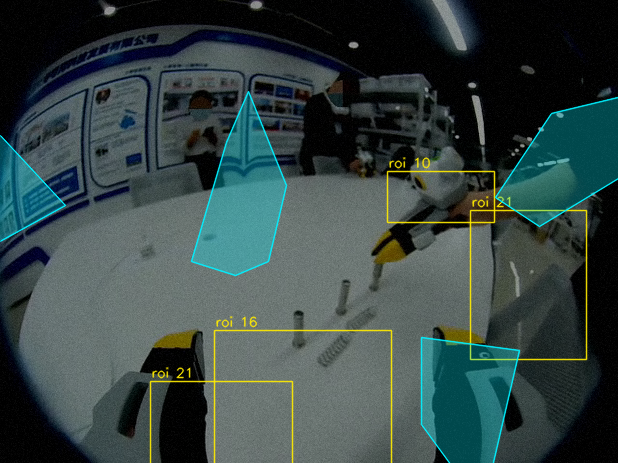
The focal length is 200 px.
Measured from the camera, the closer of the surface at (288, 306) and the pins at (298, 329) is the pins at (298, 329).
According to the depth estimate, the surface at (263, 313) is 28 centimeters from the camera.
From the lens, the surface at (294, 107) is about 225 centimeters away.
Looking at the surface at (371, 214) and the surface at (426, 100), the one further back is the surface at (426, 100).
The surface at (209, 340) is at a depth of 22 centimeters.
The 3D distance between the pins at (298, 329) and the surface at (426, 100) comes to 279 centimeters.
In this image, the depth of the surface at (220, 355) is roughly 20 centimeters.
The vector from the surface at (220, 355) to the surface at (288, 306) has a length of 13 centimeters.
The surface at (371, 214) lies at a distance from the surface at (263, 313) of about 54 centimeters.
